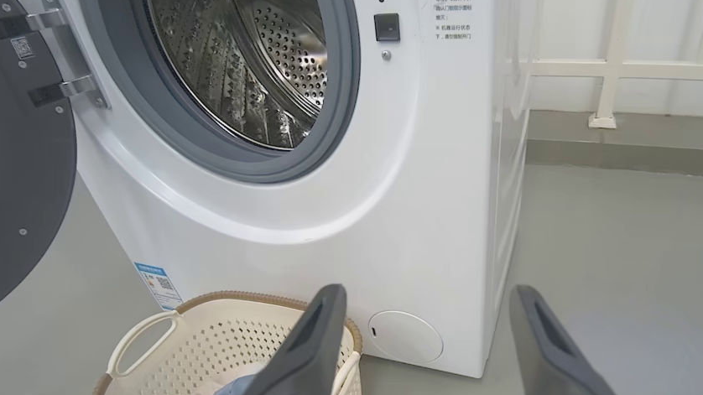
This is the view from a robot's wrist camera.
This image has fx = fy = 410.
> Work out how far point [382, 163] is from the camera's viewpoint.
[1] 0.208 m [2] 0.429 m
[2] 0.429 m
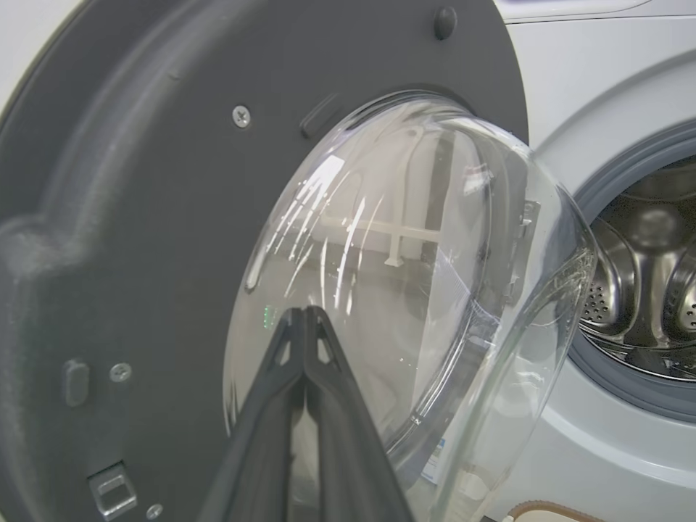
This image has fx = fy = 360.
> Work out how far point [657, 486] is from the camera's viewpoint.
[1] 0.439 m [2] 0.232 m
[1] 0.439 m
